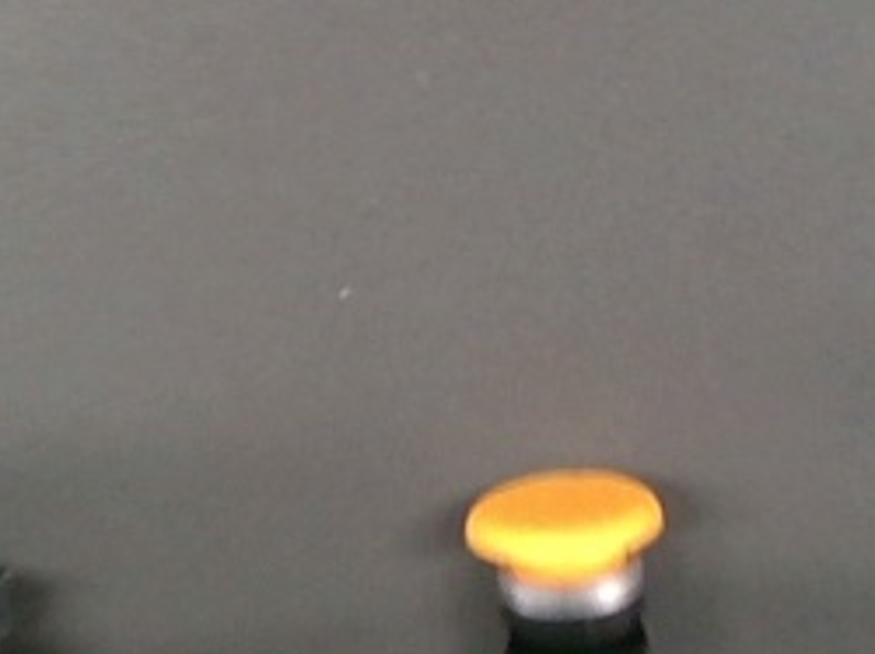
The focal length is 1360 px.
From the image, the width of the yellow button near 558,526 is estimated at 3.7 cm.
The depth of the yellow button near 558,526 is 26.2 cm.
